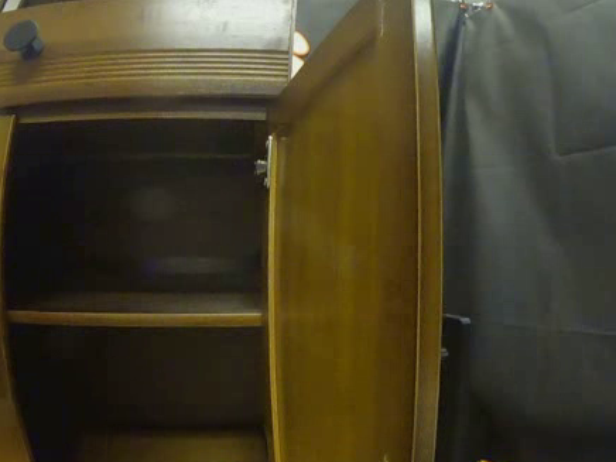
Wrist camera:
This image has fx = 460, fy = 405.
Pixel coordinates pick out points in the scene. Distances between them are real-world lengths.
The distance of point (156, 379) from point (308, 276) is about 23.9 in.
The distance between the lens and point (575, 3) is 32.0 in.
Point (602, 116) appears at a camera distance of 28.4 in.
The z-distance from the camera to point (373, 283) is 8.1 in.
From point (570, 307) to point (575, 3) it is 31.5 in.
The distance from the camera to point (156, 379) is 30.6 in.
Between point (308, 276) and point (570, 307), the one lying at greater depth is point (570, 307).
